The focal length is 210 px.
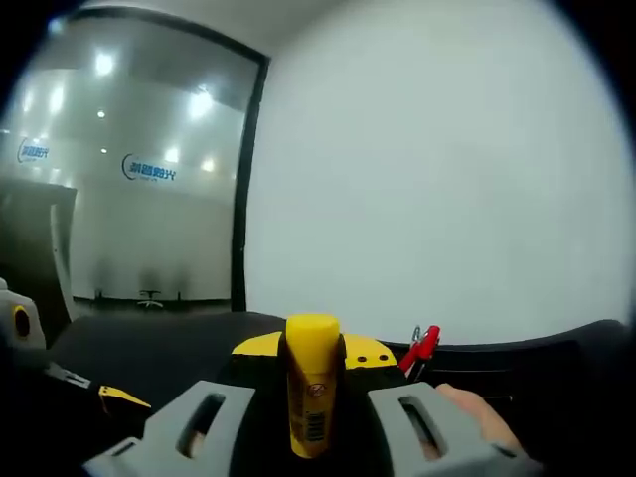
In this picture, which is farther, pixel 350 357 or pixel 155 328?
pixel 155 328

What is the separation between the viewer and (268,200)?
78.4 centimetres

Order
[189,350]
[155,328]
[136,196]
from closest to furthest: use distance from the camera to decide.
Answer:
[189,350]
[155,328]
[136,196]

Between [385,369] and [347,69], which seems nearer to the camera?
[385,369]

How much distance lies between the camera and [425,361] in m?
0.116

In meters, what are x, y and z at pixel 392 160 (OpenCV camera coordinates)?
(0.188, -0.190, 0.471)

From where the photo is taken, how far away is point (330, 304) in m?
0.552

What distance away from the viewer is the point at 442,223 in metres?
0.381

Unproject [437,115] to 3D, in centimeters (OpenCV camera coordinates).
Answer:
(29.8, -29.8, 38.7)

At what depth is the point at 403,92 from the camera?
1.470ft

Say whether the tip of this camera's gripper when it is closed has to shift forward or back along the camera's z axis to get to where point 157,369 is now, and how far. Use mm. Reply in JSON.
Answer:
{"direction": "forward", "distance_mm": 90}

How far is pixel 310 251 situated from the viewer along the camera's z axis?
2.028 ft

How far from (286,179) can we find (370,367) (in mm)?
719

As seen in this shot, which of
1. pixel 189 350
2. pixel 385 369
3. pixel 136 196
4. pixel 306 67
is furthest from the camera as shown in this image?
pixel 306 67

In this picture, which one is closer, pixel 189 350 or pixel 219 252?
pixel 189 350

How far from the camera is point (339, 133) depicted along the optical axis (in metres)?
0.589

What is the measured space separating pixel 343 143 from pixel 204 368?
0.646 metres

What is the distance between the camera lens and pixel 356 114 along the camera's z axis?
1.814ft

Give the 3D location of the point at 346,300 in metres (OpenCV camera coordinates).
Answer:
(0.079, 0.163, 0.521)

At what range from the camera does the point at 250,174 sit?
0.912m

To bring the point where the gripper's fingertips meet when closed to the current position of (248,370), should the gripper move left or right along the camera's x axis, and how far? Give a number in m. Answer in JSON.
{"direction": "left", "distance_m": 0.037}

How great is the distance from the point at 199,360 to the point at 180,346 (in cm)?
8.3

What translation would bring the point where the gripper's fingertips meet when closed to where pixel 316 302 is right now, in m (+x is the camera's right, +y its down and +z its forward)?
(-0.009, 0.132, 0.458)

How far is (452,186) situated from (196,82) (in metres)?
1.178

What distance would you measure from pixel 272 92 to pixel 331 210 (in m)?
0.815

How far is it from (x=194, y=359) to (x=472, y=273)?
1.835ft

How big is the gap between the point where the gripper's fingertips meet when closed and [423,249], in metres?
0.354
